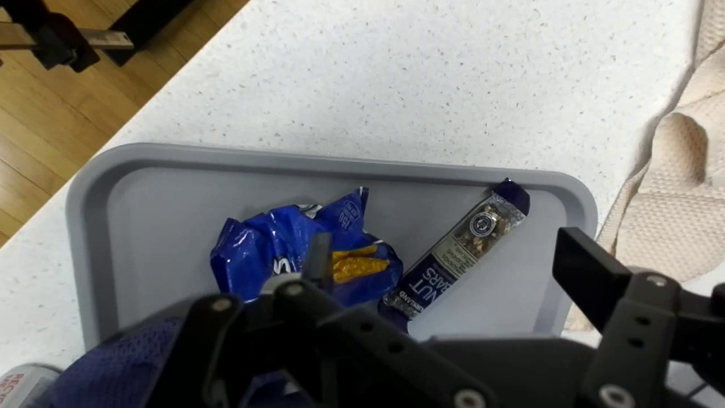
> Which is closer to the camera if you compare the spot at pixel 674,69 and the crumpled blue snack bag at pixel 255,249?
the crumpled blue snack bag at pixel 255,249
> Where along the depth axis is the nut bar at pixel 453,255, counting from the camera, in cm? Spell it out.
thirty-four centimetres
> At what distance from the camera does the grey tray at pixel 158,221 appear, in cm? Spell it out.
thirty-one centimetres
